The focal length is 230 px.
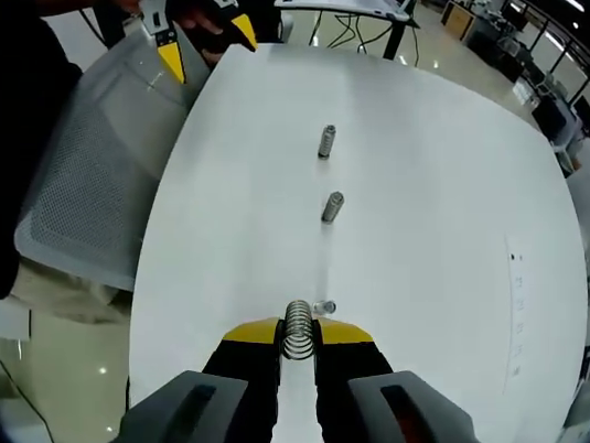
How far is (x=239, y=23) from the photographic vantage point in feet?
0.59

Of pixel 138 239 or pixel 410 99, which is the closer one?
pixel 138 239

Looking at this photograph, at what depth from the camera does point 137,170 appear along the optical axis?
0.29m

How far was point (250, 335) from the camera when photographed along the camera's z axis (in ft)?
0.29

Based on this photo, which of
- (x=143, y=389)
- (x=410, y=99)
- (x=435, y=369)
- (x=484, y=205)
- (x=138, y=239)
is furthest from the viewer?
(x=410, y=99)

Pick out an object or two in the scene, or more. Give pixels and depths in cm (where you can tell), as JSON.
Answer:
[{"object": "grey mesh chair", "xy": [98, 170]}, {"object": "spring", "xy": [298, 345], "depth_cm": 10.8}]

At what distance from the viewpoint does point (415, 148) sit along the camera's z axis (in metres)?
0.34

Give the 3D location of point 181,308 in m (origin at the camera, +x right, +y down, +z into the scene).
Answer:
(-0.129, 0.099, 0.232)

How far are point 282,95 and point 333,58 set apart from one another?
0.623ft

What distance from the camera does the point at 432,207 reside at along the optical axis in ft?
0.98

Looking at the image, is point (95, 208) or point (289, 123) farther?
point (289, 123)

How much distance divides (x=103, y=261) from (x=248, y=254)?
0.18m

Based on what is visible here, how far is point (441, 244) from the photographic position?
0.28 m

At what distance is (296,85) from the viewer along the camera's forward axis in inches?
14.74

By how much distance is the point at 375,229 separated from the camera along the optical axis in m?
0.28

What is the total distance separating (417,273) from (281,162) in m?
0.23

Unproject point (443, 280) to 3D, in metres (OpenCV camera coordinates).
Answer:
(0.199, 0.079, 0.260)

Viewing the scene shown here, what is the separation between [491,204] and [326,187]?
0.32m
